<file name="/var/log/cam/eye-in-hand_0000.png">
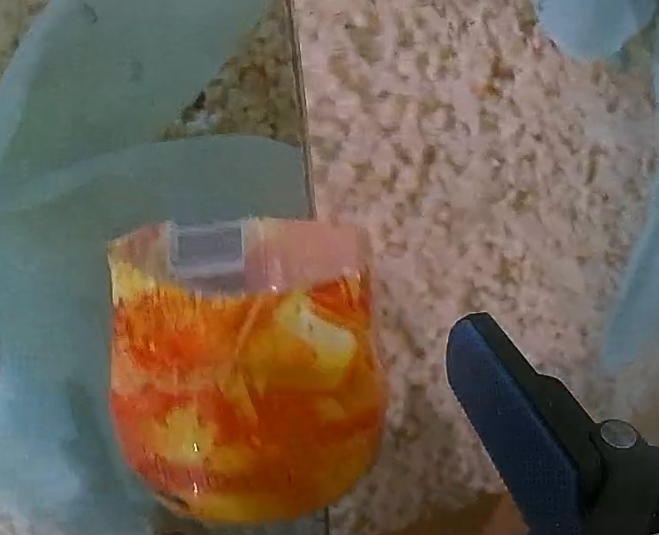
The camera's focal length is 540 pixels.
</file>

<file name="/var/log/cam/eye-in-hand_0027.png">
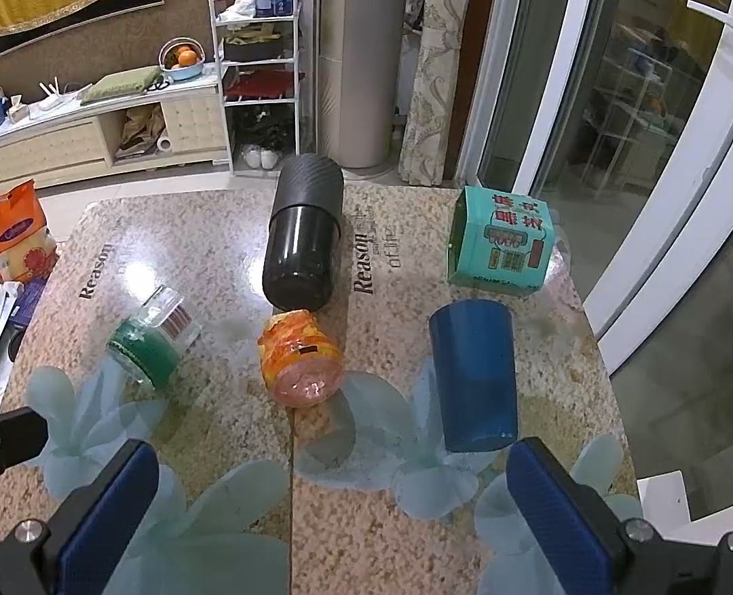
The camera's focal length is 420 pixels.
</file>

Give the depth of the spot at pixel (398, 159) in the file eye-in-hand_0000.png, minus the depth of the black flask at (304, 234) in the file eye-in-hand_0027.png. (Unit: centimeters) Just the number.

-22.9

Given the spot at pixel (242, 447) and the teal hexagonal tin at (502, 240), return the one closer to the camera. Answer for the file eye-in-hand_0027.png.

spot at pixel (242, 447)

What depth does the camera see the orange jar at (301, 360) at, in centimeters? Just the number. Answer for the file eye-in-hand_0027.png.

30.9

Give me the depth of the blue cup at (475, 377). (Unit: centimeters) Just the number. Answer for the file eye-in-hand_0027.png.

31.8

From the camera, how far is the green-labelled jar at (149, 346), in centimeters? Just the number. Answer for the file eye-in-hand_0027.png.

31.1

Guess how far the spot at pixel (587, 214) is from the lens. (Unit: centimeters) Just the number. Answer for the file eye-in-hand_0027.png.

183.4

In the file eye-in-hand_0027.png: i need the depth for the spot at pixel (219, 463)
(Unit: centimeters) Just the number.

31.2

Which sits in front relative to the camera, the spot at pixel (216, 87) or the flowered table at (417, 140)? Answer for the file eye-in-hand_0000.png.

spot at pixel (216, 87)

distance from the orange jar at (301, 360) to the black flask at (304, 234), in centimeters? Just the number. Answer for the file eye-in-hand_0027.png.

13.3

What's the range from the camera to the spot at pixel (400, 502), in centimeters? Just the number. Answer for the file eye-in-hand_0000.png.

21.6

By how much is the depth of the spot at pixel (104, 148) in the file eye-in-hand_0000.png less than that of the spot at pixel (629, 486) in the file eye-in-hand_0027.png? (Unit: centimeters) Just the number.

18.8

